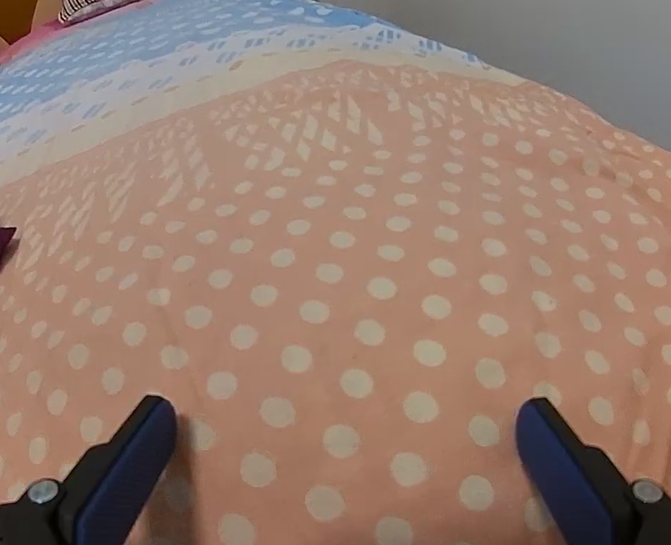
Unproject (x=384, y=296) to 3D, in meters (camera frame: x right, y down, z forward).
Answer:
(0.016, 0.008, 0.145)

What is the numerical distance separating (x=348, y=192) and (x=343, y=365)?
9.2cm

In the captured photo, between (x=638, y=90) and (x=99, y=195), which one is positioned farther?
(x=638, y=90)

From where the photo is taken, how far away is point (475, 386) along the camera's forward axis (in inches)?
4.70

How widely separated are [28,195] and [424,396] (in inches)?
11.68

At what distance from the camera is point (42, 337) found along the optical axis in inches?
5.64

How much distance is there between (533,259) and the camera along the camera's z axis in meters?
0.155

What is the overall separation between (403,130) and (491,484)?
0.196 m

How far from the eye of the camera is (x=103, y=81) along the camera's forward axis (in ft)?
1.381

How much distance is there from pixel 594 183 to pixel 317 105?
0.590 feet

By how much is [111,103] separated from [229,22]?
0.292 meters

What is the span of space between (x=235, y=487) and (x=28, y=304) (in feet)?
0.437

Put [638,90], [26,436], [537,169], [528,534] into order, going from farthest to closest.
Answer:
[638,90] > [537,169] > [26,436] > [528,534]

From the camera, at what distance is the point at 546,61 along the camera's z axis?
40.57 inches

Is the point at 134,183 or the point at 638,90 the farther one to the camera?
the point at 638,90

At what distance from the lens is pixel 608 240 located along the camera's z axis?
0.162m

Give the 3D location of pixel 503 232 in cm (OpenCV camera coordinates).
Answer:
(6.9, -1.7, 16.7)

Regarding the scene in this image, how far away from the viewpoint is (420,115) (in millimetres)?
253

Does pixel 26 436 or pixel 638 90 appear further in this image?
pixel 638 90

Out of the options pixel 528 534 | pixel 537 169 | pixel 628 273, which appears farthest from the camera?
pixel 537 169

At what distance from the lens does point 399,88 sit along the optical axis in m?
0.293

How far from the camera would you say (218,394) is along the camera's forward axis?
0.403 feet

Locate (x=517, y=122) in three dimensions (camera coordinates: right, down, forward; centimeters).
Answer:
(11.9, -9.9, 25.4)
